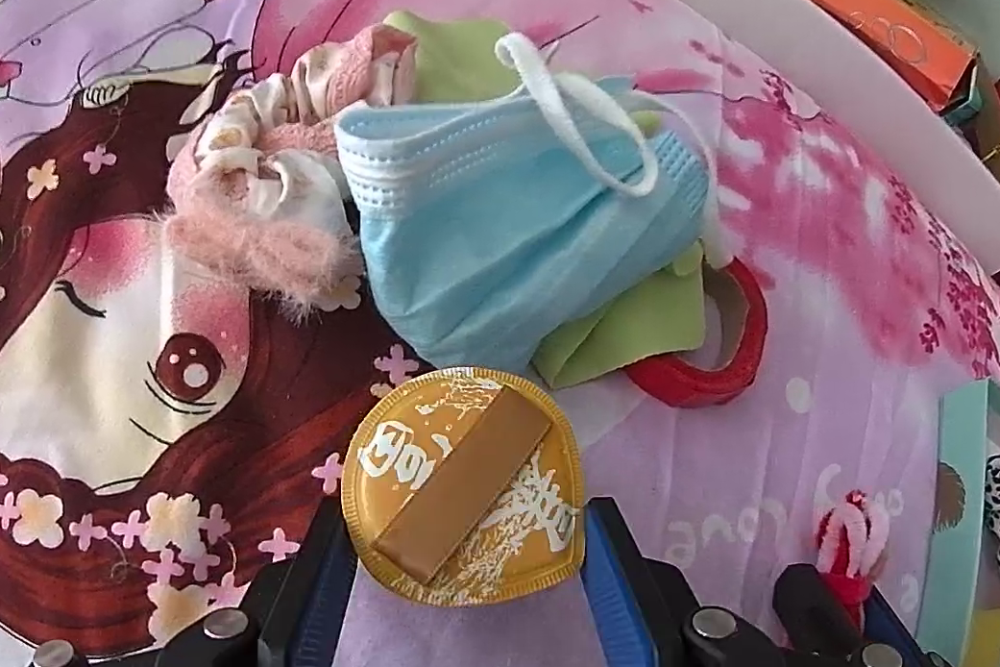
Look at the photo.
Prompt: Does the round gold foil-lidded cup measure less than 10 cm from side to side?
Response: yes

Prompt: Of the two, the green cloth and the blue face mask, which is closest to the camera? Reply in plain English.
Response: The blue face mask is nearer the lens.

